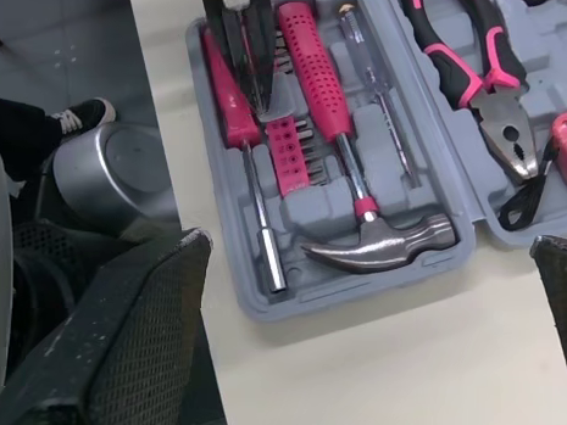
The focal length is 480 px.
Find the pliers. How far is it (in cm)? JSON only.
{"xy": [490, 95], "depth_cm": 26.4}
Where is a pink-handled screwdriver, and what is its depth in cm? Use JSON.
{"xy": [244, 134], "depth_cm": 26.6}
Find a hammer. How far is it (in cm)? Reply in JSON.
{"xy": [384, 247], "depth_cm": 23.6}
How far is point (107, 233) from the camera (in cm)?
34.6
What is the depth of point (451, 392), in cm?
22.1
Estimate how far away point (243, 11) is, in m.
0.248
